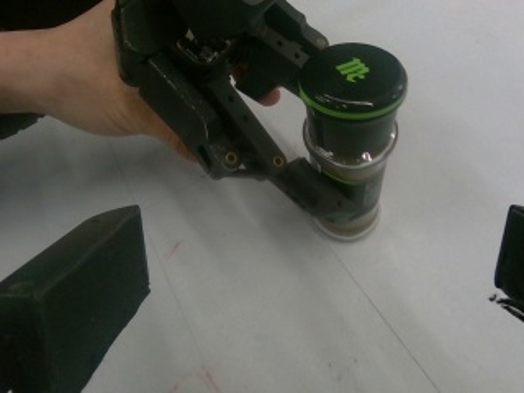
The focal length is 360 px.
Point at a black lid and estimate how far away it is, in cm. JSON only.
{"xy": [354, 74], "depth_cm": 13.5}
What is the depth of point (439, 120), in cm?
25.7
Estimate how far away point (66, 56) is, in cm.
16.8
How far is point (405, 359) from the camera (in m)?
0.18
